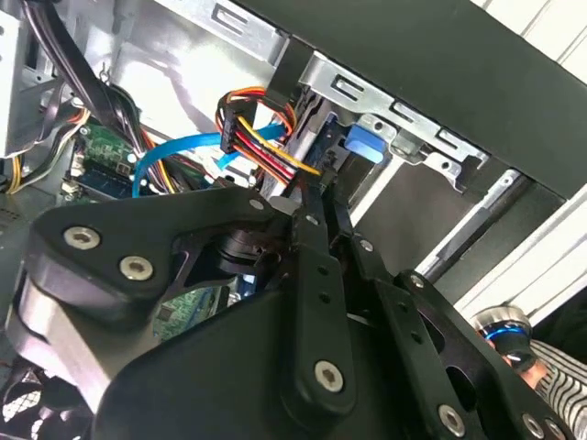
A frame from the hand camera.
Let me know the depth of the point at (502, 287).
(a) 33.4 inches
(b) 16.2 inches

(b)

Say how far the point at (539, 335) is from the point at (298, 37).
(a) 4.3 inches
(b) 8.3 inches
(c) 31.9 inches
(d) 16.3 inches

(c)

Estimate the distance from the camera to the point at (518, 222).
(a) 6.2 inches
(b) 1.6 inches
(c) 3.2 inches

(a)

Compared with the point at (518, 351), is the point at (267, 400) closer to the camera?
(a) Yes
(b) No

(a)

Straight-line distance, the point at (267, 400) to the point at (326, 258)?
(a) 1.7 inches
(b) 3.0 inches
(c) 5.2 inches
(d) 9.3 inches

(a)

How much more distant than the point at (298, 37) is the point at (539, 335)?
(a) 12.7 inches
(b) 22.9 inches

(b)

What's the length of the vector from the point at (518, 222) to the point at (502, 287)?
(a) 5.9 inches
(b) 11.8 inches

(b)

